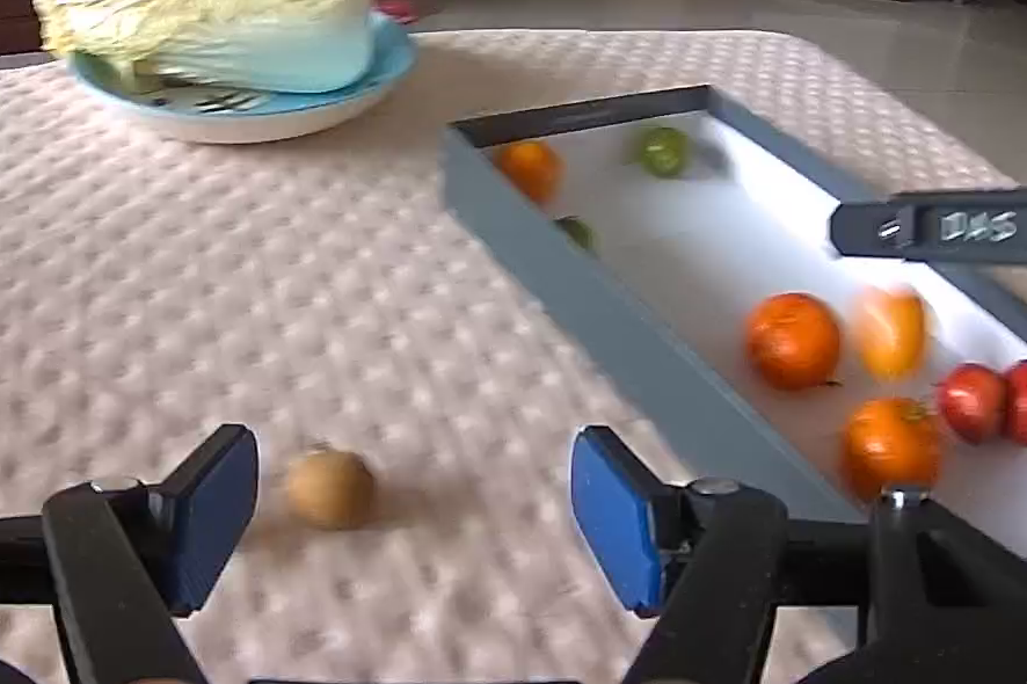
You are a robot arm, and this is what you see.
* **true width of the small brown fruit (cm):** 2.6
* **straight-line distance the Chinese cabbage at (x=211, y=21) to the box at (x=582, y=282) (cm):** 25.6
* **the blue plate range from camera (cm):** 44.6
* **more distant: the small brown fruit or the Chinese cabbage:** Chinese cabbage
